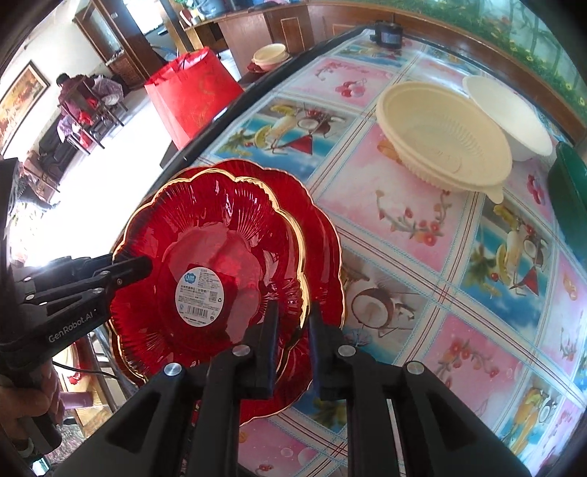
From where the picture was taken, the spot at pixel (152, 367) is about 5.2 in away.
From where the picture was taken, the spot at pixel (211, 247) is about 6.4 in away.
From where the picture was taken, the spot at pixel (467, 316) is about 5.4 in away.
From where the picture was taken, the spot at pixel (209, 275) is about 6.2 in away.
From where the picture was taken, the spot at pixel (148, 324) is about 5.7 in away.
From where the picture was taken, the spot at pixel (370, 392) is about 2.2 in away.
